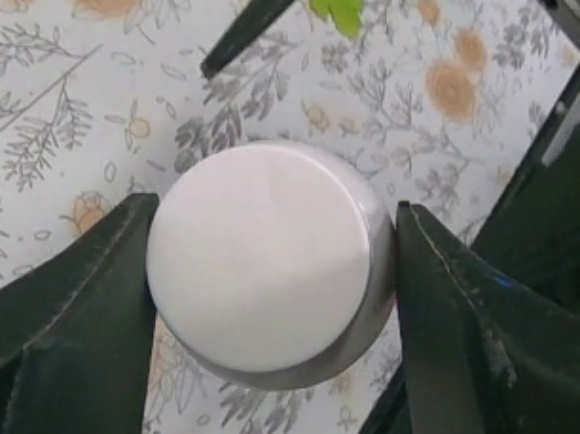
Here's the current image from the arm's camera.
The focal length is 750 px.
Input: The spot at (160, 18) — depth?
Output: 345mm
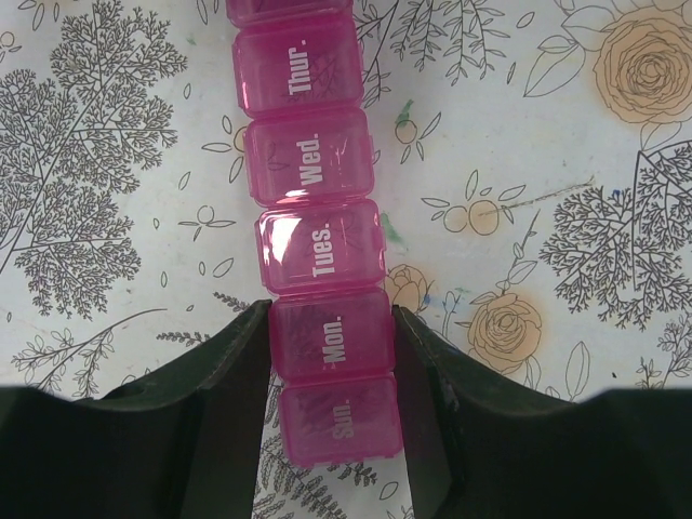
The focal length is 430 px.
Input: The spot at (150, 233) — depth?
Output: 159mm
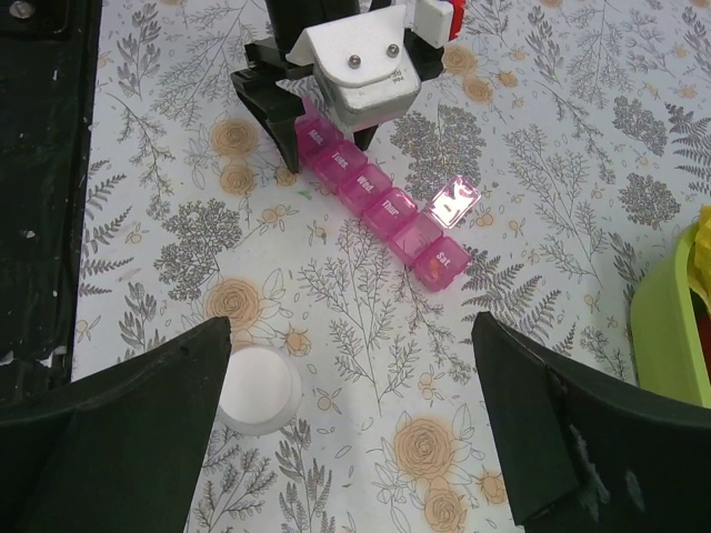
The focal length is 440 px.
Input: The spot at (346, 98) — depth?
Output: 204mm
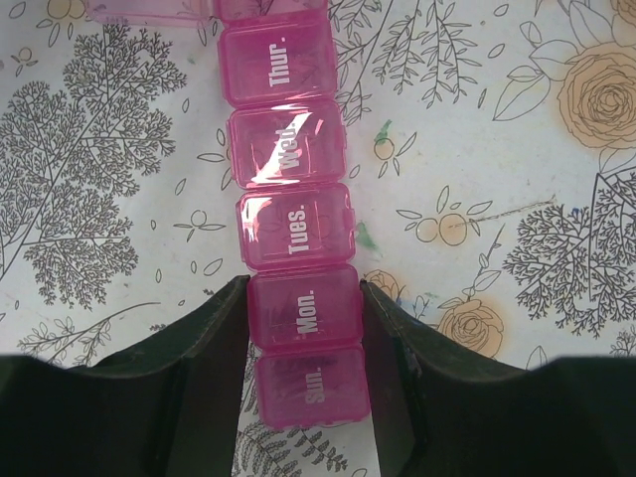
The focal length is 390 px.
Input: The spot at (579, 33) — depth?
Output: 147mm
